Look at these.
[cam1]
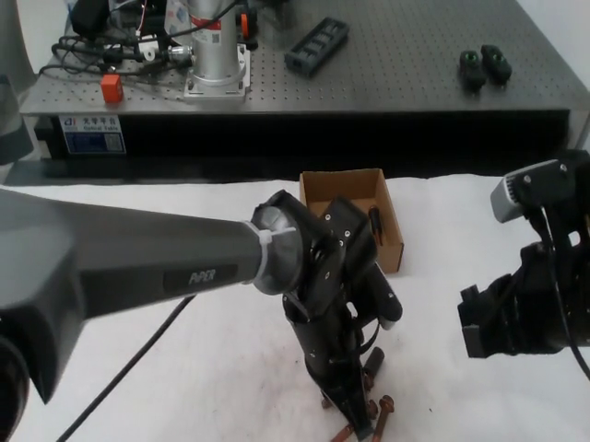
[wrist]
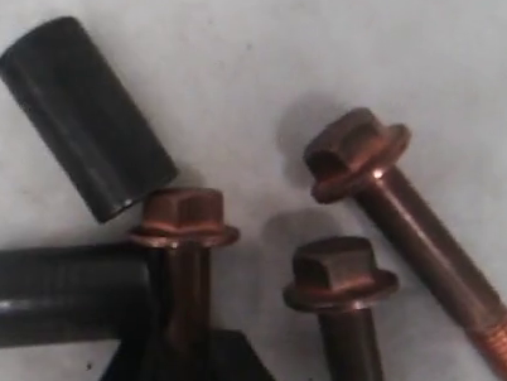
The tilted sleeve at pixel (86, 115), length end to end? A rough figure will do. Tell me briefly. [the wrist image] I'd guess 0.03m.
